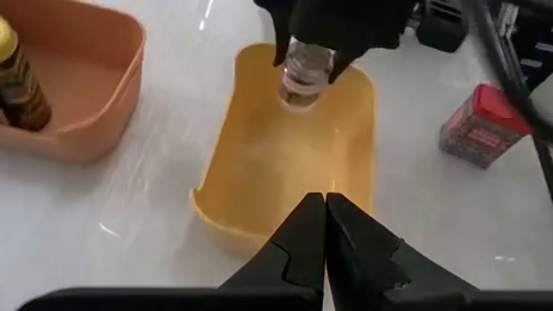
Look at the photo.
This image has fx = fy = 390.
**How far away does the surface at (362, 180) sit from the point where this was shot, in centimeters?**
34.3 centimeters

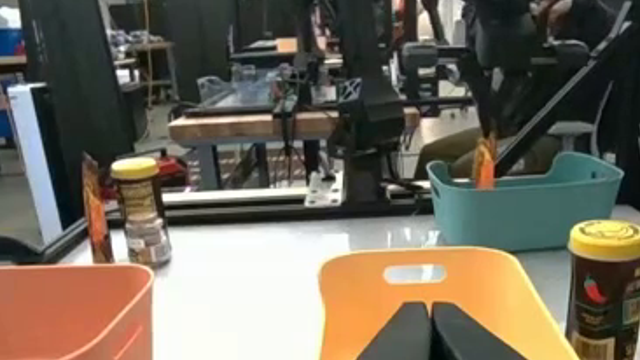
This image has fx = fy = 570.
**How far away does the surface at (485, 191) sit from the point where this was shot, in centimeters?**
56.6 centimeters

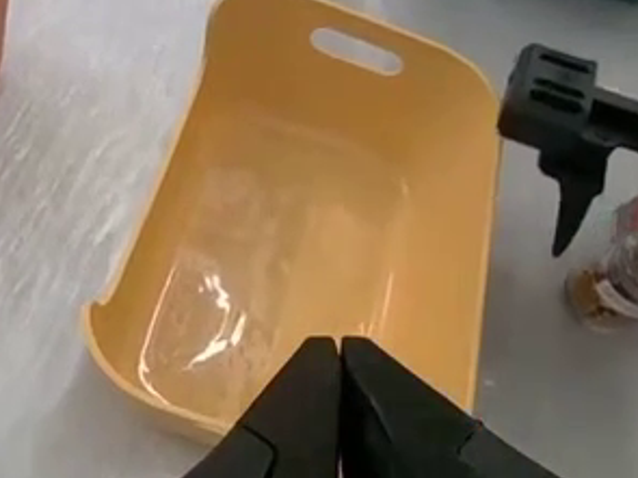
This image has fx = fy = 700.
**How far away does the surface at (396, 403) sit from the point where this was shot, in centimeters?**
8.0 centimeters

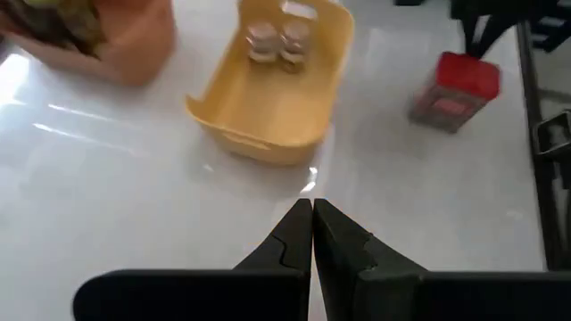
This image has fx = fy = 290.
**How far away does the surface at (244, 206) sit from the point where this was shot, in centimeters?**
32.5 centimeters

